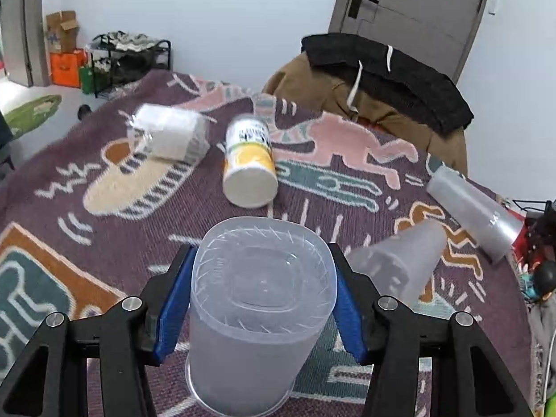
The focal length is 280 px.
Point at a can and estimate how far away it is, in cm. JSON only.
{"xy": [248, 163], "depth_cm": 30.0}
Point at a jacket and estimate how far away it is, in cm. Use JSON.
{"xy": [387, 78], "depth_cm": 61.4}
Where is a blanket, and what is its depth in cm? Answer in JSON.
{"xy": [29, 194], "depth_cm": 26.4}
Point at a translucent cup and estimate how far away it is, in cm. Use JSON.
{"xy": [260, 314], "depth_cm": 8.2}
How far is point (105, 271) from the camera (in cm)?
23.4
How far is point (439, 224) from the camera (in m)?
0.29
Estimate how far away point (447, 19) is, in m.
1.14
